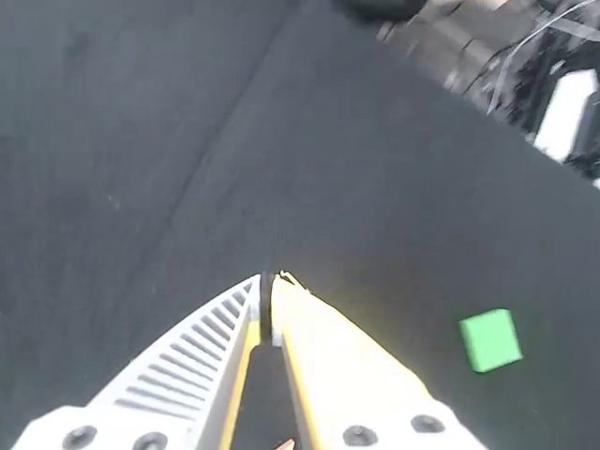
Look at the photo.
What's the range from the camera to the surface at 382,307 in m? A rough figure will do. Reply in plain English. As far as I can tell, the surface at 382,307 is 0.29 m from the camera.
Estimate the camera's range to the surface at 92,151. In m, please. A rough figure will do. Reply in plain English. The surface at 92,151 is at a depth of 0.26 m.
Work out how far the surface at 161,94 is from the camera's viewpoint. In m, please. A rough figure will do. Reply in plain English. The distance from the camera to the surface at 161,94 is 0.27 m.
